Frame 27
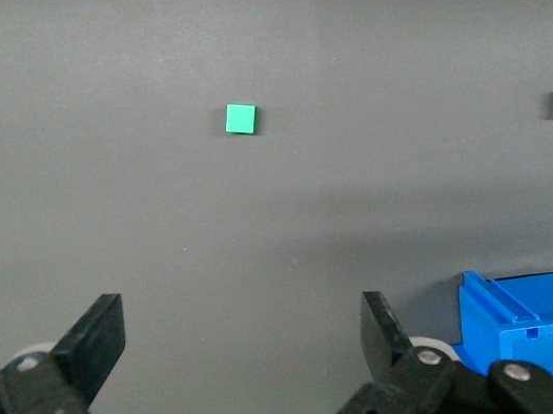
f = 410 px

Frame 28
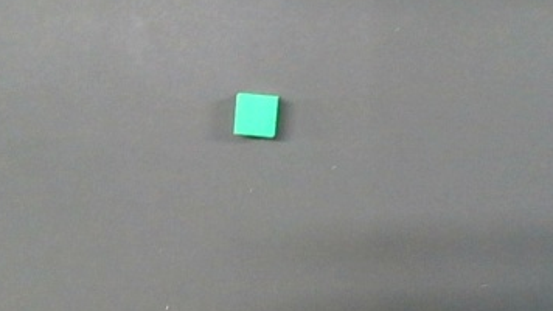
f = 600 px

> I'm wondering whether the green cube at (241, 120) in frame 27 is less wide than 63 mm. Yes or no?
yes
